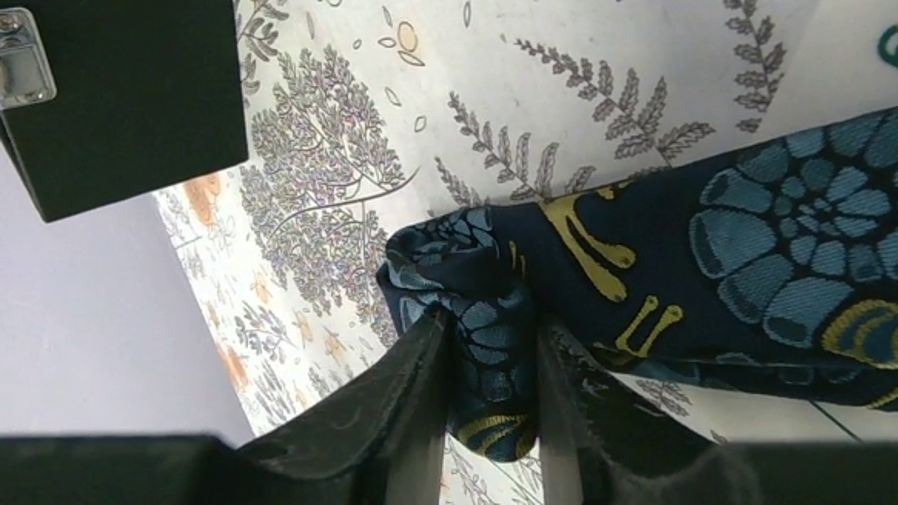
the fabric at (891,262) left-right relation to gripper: right
